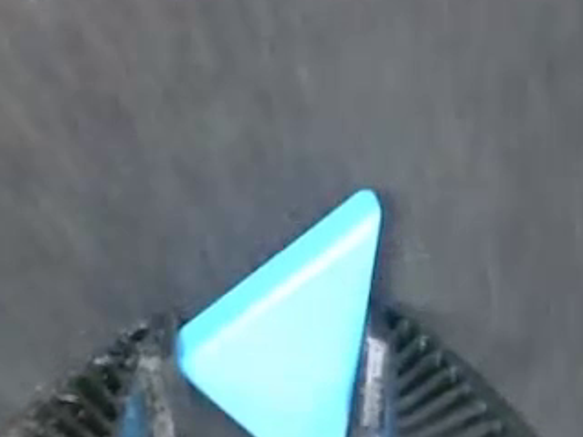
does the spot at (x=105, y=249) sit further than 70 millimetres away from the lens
yep
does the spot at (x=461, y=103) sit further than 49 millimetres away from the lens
yep
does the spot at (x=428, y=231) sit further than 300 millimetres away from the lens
nope
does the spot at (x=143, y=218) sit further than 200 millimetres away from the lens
nope
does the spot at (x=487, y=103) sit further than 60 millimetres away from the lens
yep
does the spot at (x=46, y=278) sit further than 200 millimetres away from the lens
nope
